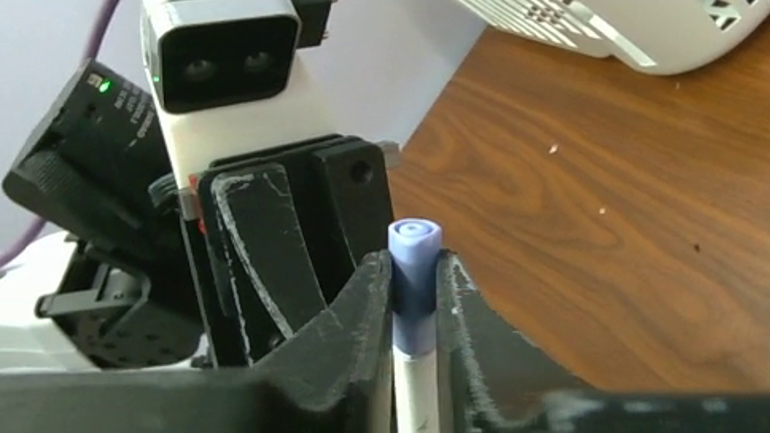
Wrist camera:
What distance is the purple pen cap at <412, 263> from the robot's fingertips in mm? 9
